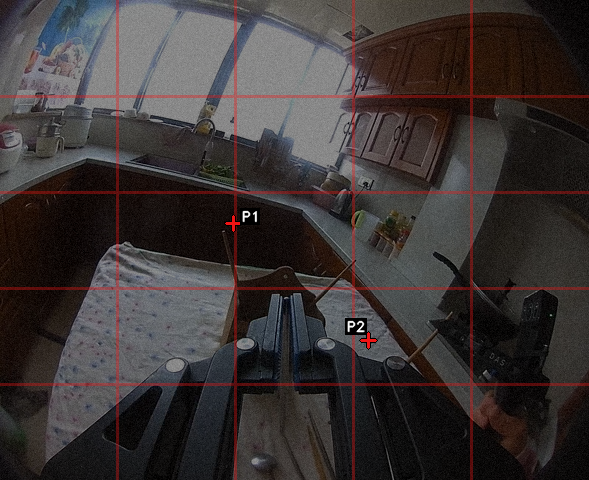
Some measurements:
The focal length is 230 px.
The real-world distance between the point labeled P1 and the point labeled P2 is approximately 1.04 metres.
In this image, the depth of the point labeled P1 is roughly 1.36 metres.
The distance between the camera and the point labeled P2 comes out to 0.55 metres.
